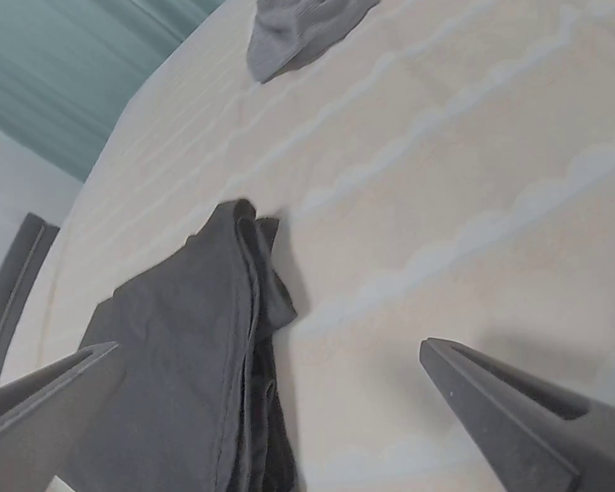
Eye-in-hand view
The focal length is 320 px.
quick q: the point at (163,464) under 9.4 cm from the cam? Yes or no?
No
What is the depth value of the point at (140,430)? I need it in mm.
206 mm
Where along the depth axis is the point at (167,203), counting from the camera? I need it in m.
0.383 m
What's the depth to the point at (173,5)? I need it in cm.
121.5 cm
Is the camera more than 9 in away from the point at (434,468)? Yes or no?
No
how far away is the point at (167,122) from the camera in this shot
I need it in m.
0.584 m
